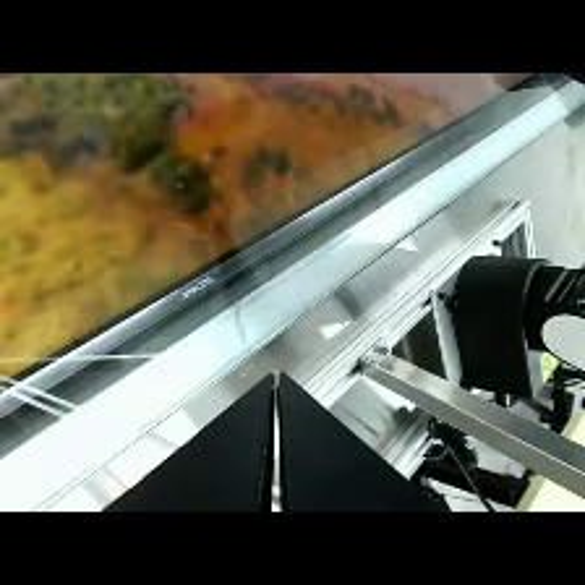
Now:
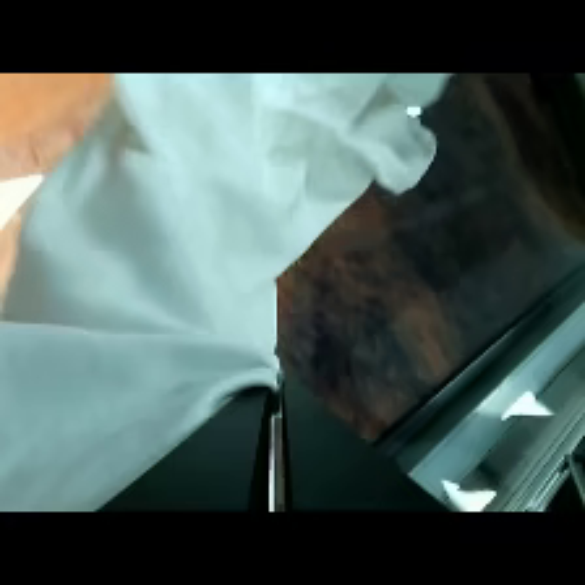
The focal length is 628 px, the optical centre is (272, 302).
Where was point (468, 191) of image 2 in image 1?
out of view
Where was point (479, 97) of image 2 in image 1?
out of view
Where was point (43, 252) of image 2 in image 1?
out of view
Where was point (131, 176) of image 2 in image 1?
out of view
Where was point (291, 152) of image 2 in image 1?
out of view
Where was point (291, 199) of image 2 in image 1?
out of view
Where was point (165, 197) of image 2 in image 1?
out of view
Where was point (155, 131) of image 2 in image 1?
out of view
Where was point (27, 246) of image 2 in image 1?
out of view
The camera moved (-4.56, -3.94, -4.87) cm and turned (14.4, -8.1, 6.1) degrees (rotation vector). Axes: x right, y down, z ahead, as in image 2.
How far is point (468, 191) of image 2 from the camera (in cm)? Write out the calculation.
Match in image 1: out of view, so can't triangulate
Depth by eye ≈ 63.0 cm
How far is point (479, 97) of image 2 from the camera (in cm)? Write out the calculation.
Match in image 1: out of view, so can't triangulate
Depth by eye ≈ 66.8 cm
